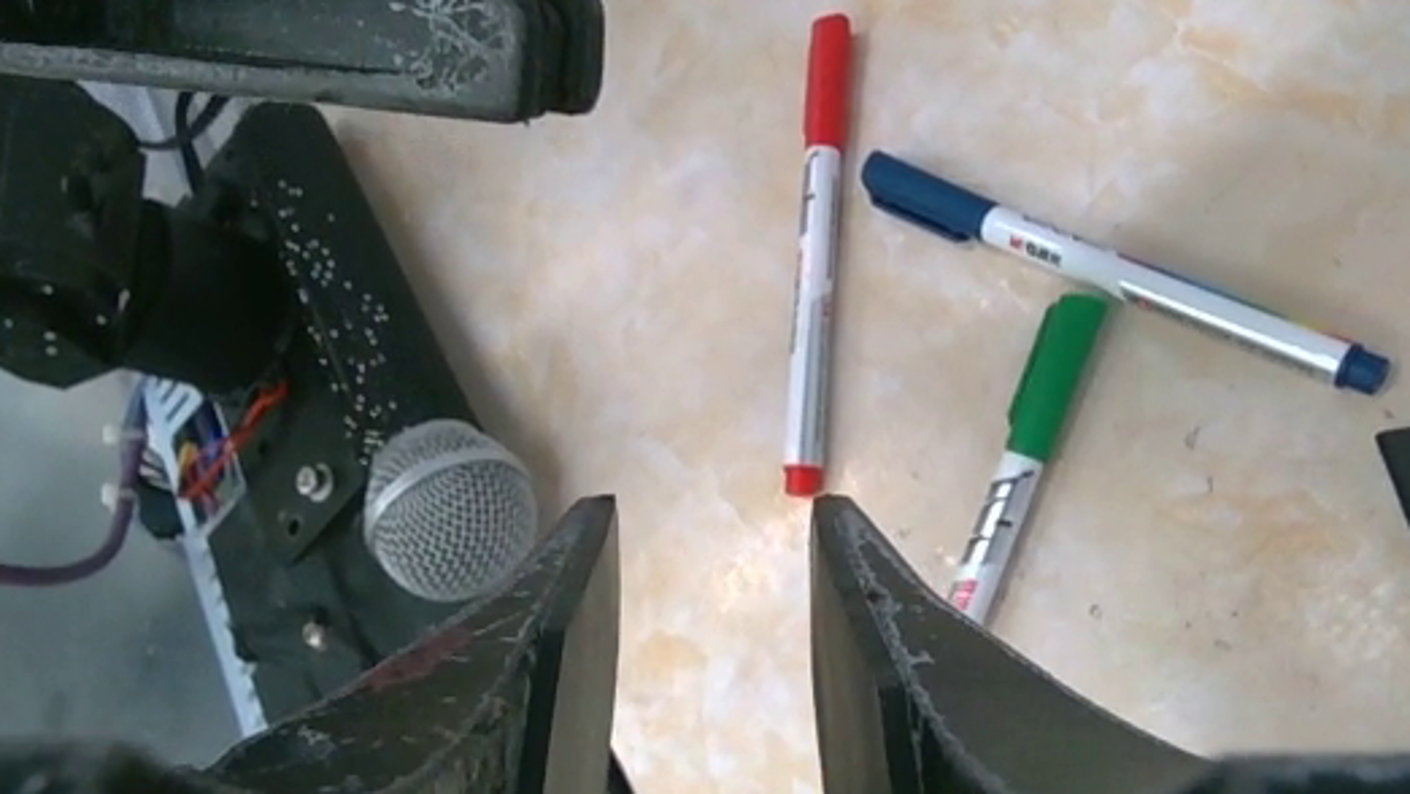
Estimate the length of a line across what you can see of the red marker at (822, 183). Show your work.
Actual size ≈ 14.1 cm
Edge pixels: (804, 496), (832, 13)
Apparent size = √((832 - 804)² + (496 - 13)²) = 484 px
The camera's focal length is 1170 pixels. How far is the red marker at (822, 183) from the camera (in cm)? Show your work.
Distance = focal length · actual size / apparent size = 1170 · 14.1 / 484 = 34.1 cm
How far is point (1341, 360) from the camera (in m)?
0.246
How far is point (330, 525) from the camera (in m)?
0.411
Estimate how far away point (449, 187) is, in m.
0.436
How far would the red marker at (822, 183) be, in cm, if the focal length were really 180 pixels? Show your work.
Distance = focal length · actual size / apparent size = 180 · 14.1 / 484 = 5.2 cm
